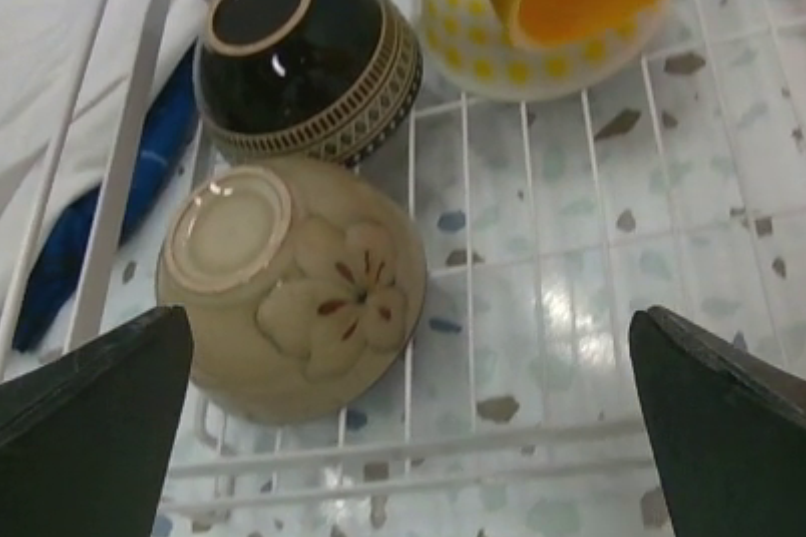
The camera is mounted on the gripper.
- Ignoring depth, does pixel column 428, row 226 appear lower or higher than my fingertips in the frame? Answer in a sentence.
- In the frame, pixel column 428, row 226 appears higher than the fingertips.
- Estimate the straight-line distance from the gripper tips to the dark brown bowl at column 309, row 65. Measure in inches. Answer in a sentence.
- The gap between the jaw tips and the dark brown bowl is about 8.0 inches.
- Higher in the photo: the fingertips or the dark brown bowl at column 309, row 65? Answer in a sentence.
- The dark brown bowl at column 309, row 65 is higher in the photo.
